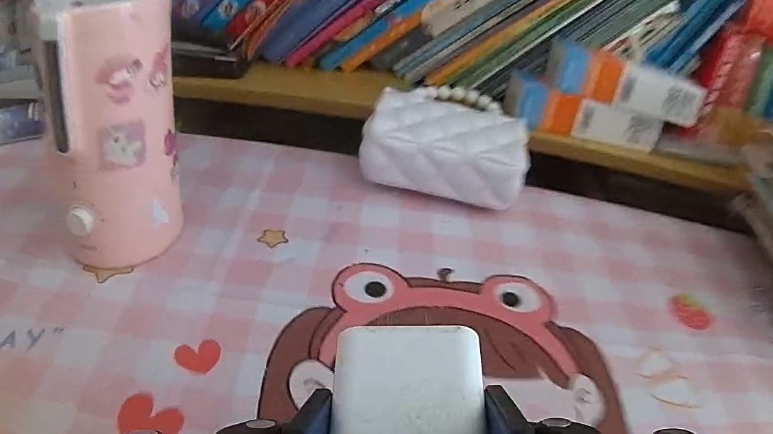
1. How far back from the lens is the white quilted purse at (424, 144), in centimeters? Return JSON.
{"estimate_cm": 37.5}
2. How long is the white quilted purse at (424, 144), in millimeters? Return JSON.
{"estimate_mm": 122}
